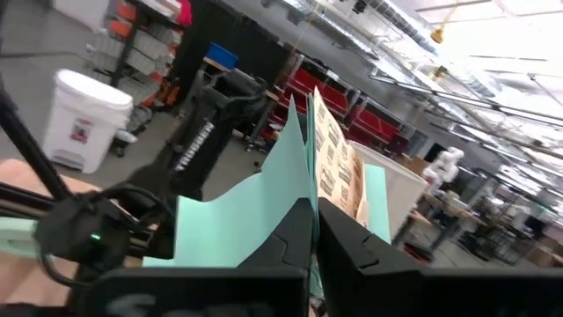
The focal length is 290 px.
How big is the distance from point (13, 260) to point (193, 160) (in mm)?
316

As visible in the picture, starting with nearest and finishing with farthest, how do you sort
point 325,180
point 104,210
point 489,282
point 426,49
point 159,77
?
point 489,282
point 325,180
point 104,210
point 159,77
point 426,49

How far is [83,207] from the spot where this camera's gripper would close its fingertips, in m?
0.33

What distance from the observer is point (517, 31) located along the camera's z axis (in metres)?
3.76

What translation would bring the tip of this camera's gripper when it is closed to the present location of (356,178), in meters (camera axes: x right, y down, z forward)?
(0.025, -0.010, 0.028)

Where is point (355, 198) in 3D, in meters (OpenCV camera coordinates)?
(0.034, 0.018, 0.133)

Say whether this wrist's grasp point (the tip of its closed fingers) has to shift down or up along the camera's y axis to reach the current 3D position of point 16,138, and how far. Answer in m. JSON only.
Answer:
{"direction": "up", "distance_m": 0.051}

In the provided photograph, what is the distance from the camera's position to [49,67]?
3196 mm

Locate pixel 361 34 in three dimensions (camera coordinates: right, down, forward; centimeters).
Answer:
(132.2, -209.1, 474.2)

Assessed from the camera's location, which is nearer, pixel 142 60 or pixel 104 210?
pixel 104 210

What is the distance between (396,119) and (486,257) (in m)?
2.90

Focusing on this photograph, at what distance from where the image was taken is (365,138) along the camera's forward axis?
4694mm

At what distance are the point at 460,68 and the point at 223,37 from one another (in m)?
3.80

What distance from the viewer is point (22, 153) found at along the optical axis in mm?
445

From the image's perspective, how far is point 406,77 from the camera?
4918mm

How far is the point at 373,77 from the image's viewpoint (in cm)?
494.5

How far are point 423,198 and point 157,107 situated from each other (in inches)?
134.47

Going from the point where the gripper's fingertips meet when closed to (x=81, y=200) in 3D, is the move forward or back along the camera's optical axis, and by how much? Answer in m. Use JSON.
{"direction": "forward", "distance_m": 0.223}

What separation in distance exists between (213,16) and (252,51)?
2.248ft

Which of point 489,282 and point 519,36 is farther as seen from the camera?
point 519,36

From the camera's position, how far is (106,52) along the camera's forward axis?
2.16 metres

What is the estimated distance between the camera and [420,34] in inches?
173.53

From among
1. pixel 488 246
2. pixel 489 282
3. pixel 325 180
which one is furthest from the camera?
pixel 488 246

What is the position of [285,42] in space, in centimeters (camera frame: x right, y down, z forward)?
(3.9, -187.8, 455.6)

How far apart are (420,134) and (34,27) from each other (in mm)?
6119

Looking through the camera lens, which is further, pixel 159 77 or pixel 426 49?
pixel 426 49

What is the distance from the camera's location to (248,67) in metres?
4.16
